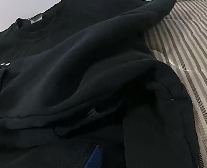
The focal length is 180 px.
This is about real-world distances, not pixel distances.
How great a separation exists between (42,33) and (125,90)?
29.9 cm

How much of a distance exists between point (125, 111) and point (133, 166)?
0.049m

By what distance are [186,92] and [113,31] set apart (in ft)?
0.295

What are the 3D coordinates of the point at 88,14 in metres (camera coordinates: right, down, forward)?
(-0.036, -0.135, 0.344)

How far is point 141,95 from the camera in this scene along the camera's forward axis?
15.5 centimetres

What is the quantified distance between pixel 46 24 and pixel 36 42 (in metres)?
0.052

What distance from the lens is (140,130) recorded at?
0.441ft

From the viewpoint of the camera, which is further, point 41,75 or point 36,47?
point 36,47

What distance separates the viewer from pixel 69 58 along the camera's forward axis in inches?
6.45

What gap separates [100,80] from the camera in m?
0.143

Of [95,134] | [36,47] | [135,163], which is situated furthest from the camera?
[36,47]

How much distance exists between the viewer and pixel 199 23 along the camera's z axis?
0.854ft

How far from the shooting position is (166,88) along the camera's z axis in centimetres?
14.9

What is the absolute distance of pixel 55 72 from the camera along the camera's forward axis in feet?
0.534

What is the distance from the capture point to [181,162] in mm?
109

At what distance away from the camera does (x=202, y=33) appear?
239 millimetres

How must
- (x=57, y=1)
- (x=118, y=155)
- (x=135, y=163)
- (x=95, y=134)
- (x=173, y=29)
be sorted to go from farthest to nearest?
(x=57, y=1), (x=173, y=29), (x=95, y=134), (x=118, y=155), (x=135, y=163)

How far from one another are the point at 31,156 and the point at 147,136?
0.116 metres

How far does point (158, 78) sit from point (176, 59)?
3.17 inches

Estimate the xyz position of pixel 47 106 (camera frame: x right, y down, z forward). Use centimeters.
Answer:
(-5.0, 1.8, 15.7)

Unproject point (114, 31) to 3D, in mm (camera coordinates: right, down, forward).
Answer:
(9, -51, 173)

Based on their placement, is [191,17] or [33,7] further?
[33,7]

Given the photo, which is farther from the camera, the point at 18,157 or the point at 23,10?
the point at 23,10
